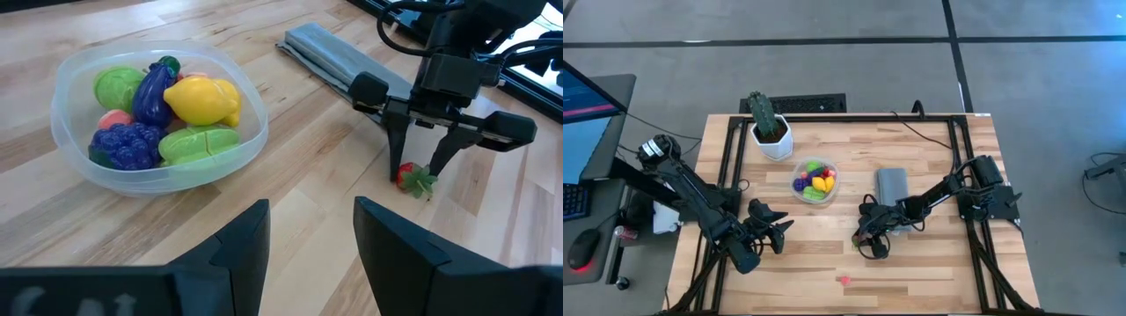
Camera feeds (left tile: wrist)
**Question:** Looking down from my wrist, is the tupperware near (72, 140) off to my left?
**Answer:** Yes.

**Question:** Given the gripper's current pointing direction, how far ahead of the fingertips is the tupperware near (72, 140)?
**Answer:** 10.9 cm.

